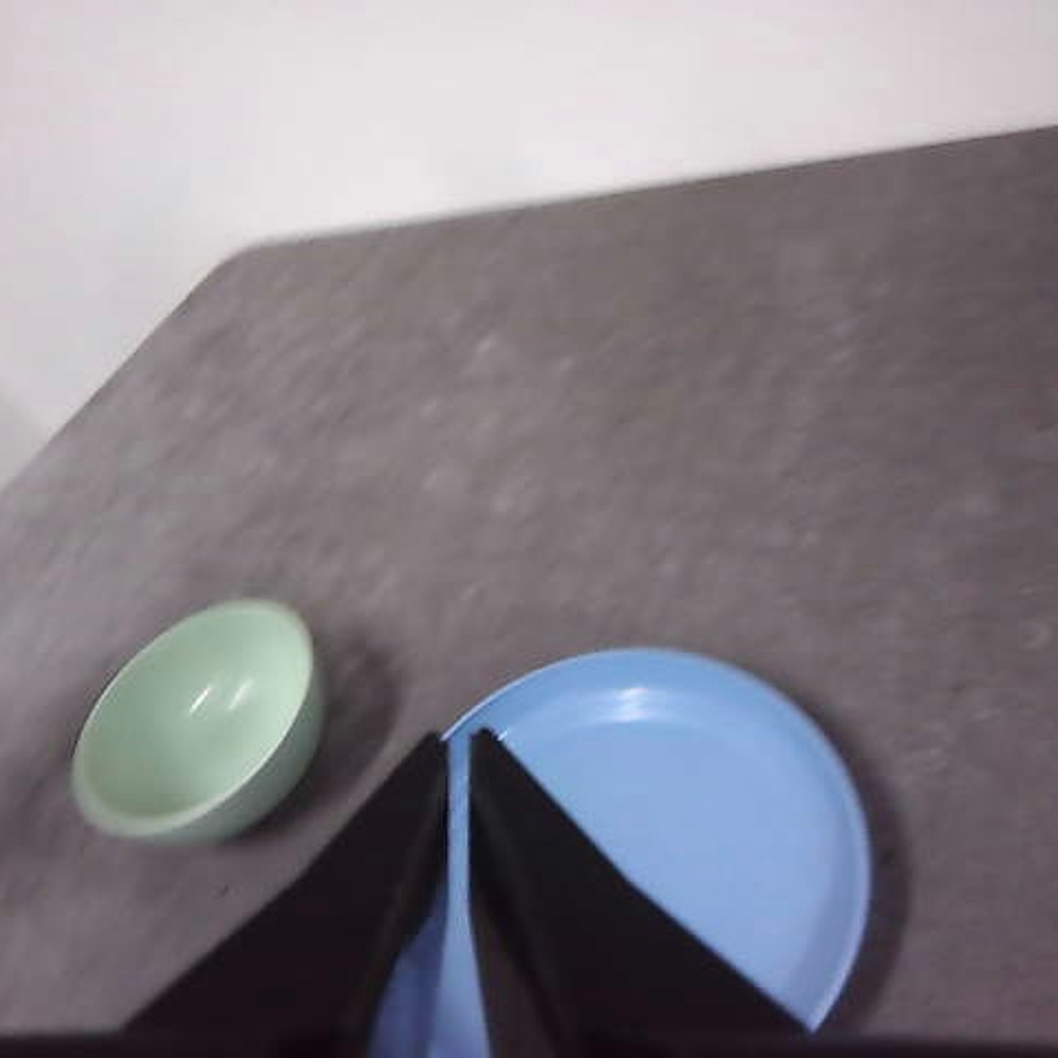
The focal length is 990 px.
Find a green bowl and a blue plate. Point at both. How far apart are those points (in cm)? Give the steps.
Green bowl: at (199, 737), depth ≈ 56.4 cm
Blue plate: at (697, 776), depth ≈ 42.3 cm
Offset in the image plane ≈ 24.8 cm
Depth offset = 56.4 − 42.3 = 14.1 cm
Total distance = √(offset in the image plane² + depth offset²) = √(24.8² + 14.1²) = 28.5 cm
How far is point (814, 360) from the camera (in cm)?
58.2
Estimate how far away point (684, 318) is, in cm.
66.0
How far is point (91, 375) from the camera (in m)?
1.327
